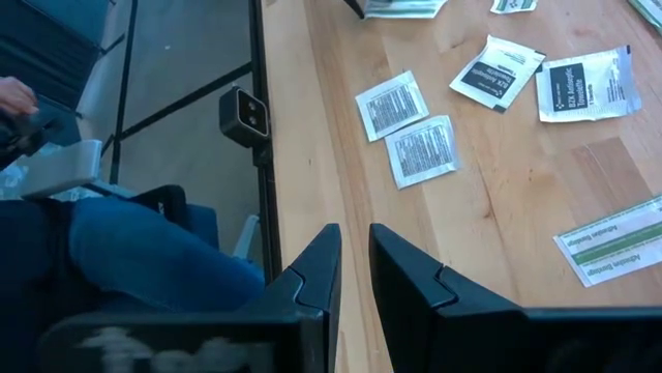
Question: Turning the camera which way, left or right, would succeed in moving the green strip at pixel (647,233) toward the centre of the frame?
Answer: right

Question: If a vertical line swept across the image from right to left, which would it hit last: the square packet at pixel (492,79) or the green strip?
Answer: the square packet

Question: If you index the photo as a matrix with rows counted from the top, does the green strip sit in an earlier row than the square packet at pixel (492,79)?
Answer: no

